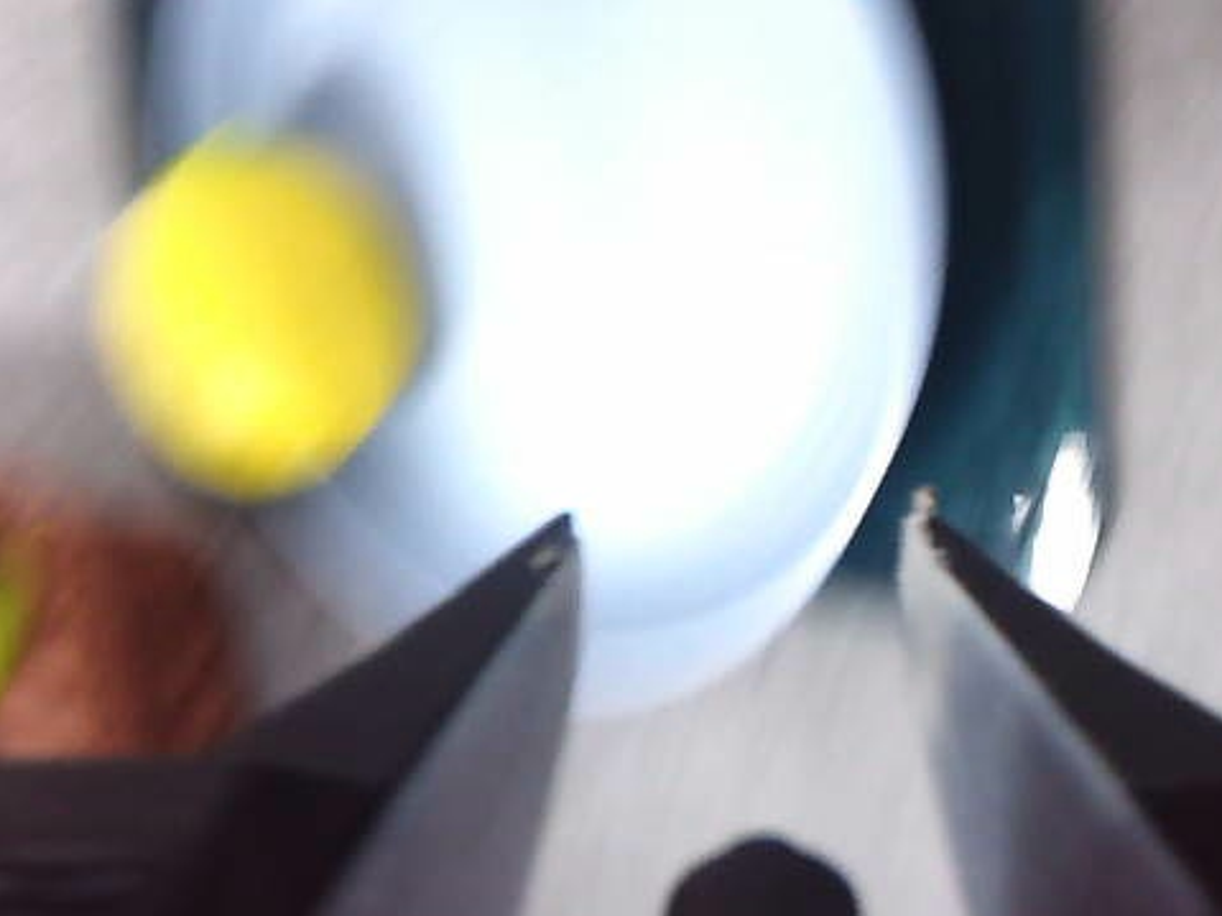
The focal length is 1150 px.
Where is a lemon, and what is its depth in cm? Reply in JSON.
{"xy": [256, 297], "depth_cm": 23.9}
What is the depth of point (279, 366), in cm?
24.1
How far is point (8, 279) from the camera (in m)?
0.39
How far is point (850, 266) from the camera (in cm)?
21.1
